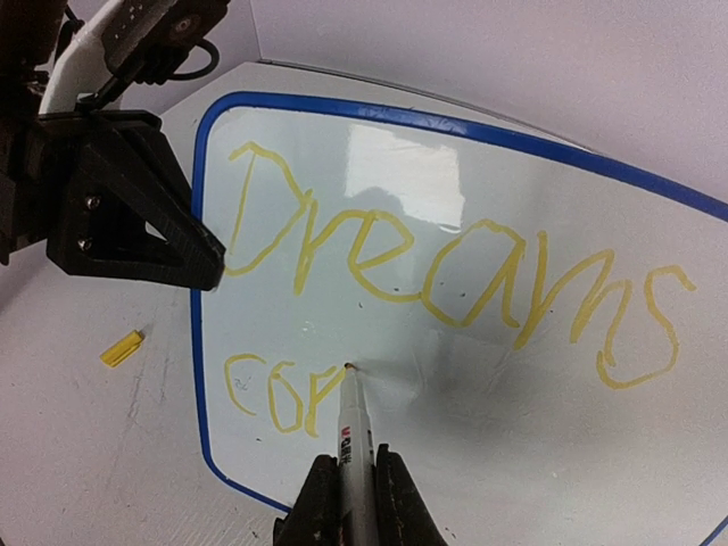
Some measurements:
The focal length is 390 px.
Could you estimate how far the spot at pixel [650, 129] is from the camera? A rough figure will do. Estimated at 37 centimeters.
Could you estimate how far the spot at pixel [236, 477] is from the camera? A rough figure will do. Estimated at 20 centimeters.
Could you estimate how far the spot at pixel [408, 242] is from the camera? A rough figure will do. Estimated at 13 centimeters.
Could you estimate how far the spot at pixel [668, 149] is from the camera? A rough figure will do. Estimated at 37 centimeters.
Could you estimate how far the spot at pixel [631, 453] is from the camera? A rough figure will do. Estimated at 12 centimeters.
